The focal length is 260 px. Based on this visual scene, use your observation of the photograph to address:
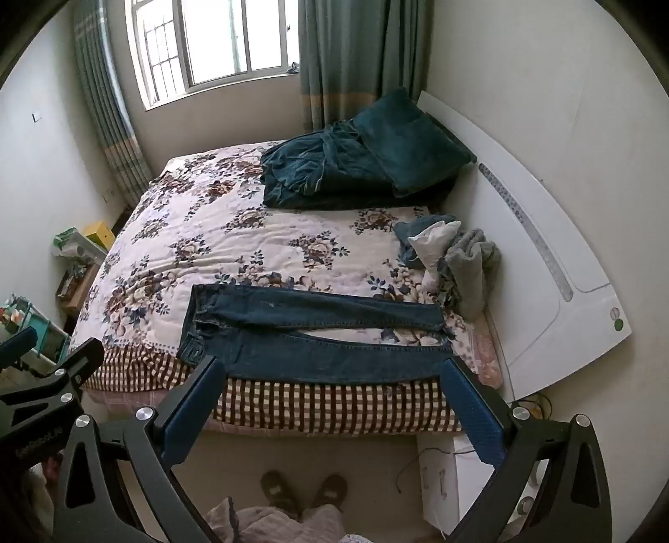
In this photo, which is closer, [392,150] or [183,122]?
[392,150]

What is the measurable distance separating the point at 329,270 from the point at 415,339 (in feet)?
1.481

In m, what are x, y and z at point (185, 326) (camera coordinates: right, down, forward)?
(-0.574, 0.169, 0.879)

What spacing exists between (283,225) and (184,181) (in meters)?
1.044

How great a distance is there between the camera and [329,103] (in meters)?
1.704

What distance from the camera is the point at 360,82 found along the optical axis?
1579 millimetres

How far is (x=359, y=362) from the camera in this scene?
830 millimetres

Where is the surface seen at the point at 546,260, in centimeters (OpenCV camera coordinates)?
(74.6, -8.0, 65.0)

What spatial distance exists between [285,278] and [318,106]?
5.203 feet

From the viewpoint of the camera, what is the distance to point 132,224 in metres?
1.337

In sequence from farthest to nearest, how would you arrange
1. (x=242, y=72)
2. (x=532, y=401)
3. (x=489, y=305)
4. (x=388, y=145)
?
(x=242, y=72)
(x=388, y=145)
(x=489, y=305)
(x=532, y=401)

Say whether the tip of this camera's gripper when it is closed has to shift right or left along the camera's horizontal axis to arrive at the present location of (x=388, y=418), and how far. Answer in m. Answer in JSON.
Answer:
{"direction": "right", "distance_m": 0.179}

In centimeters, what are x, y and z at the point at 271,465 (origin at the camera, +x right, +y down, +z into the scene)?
(-29.8, 89.7, 100.0)

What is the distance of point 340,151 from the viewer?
51.39 inches

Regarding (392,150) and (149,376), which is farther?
(392,150)

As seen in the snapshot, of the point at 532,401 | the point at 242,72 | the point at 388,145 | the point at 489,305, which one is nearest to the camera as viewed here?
the point at 532,401

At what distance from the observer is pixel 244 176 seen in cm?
153.1

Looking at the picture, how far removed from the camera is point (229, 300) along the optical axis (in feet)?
3.159

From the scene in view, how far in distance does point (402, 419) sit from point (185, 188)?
1.861 meters

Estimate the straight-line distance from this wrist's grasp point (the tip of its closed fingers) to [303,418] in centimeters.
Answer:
70.7

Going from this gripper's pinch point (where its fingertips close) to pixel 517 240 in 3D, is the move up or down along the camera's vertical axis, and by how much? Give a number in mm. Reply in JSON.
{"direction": "up", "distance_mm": 207}

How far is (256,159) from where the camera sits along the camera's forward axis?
64.77 inches

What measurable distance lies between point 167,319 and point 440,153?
58.48 inches

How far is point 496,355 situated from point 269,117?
2.379 meters

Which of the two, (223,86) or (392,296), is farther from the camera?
(223,86)

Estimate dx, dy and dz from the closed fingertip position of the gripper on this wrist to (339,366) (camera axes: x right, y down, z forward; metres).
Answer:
(0.025, 0.243, 0.694)

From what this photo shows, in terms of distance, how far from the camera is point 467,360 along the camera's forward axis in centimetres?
80.5
